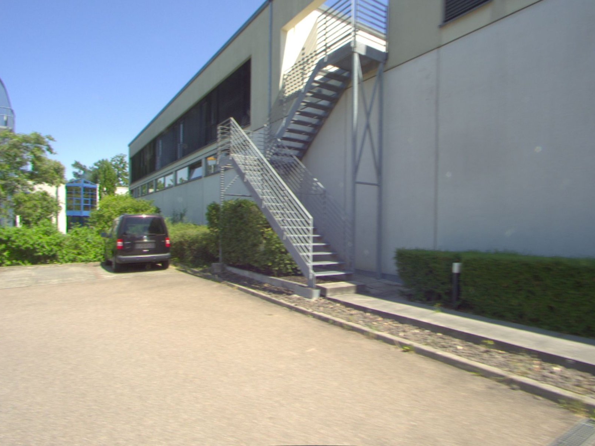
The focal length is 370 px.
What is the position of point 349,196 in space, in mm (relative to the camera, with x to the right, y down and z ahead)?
(1378, -683, 9689)

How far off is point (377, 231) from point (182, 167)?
17089 millimetres

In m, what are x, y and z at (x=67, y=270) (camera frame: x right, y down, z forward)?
(-7.50, 1.51, 12.21)

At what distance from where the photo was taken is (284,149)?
10.3m

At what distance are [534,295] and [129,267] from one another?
12.5 m

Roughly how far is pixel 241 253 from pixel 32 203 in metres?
11.4

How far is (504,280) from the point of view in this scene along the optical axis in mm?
5048

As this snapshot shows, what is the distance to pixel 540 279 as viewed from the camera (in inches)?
185

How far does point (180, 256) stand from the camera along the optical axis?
46.0 feet

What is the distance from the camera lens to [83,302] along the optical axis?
7492 mm

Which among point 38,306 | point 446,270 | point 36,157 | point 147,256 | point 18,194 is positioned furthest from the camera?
point 36,157

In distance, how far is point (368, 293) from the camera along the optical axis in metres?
7.18

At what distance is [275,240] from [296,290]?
5.31 feet

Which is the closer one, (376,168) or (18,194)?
(376,168)

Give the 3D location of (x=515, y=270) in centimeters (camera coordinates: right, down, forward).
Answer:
(300, 63, 489)

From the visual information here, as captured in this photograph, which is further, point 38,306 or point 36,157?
point 36,157

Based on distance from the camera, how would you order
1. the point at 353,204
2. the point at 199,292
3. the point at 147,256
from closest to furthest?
1. the point at 199,292
2. the point at 353,204
3. the point at 147,256

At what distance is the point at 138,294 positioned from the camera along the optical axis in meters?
8.33

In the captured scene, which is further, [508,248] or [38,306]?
[38,306]

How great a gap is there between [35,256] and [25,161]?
232 inches

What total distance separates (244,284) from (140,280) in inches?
124

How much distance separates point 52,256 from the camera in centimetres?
1466

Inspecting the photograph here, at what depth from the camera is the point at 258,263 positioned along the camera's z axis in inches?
360
